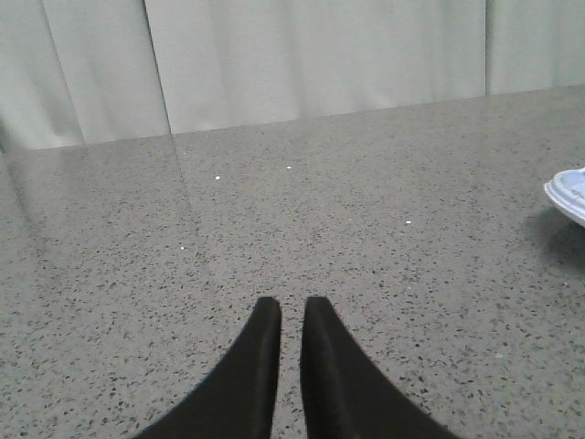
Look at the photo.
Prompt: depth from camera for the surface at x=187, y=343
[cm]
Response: 23.6 centimetres or so.

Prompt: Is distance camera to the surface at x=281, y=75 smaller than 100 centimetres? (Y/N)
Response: Y

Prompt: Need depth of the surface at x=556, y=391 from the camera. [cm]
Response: About 18.4 centimetres from the camera.

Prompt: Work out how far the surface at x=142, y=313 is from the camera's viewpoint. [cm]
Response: Looks like 26.4 centimetres.

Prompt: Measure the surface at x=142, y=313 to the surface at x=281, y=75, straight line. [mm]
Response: Roughly 418 millimetres.

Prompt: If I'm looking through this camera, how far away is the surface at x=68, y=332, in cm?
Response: 25.7 centimetres from the camera.

